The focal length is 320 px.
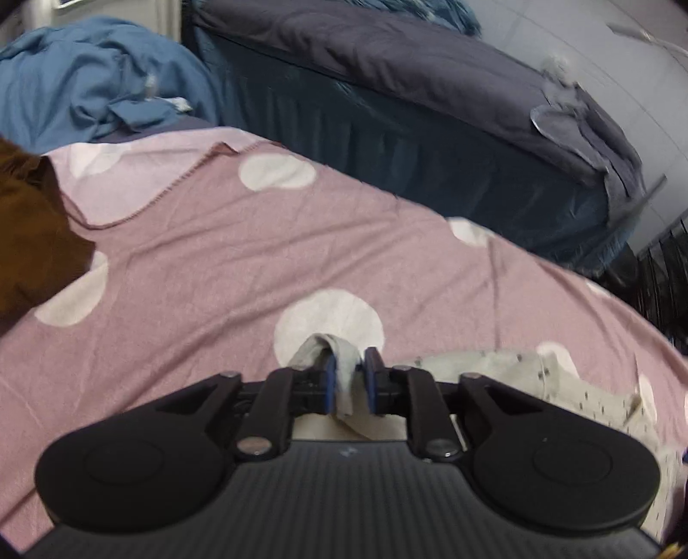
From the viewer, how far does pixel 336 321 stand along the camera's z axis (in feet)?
0.683

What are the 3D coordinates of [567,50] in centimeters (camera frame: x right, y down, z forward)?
(84.2, -85.2, 75.1)

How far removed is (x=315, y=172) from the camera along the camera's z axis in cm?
28.7

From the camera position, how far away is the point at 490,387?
86mm

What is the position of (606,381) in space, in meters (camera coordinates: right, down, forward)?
(0.275, 0.113, 0.238)

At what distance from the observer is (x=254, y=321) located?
19.3 centimetres

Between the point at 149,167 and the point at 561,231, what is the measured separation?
78.3 cm

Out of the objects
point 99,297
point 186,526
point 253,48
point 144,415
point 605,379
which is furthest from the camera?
point 253,48

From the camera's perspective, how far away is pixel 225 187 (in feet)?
0.805

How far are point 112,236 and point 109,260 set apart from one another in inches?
0.88

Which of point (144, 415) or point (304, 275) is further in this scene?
point (304, 275)

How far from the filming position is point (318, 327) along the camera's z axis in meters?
0.202

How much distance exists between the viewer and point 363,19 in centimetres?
71.7

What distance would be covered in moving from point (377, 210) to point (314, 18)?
2.422 ft

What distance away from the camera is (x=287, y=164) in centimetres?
28.3

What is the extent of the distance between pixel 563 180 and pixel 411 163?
366mm

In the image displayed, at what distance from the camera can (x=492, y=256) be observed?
28.4 cm

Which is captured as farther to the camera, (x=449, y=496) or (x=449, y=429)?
(x=449, y=429)

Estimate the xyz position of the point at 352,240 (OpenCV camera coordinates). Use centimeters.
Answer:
(0.5, -2.7, 24.8)

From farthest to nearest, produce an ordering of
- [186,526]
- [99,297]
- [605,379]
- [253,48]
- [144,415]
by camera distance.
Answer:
[253,48], [605,379], [99,297], [144,415], [186,526]

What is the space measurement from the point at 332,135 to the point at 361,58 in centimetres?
24.0

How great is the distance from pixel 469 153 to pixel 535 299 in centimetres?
46.8

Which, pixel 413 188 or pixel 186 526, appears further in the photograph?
pixel 413 188
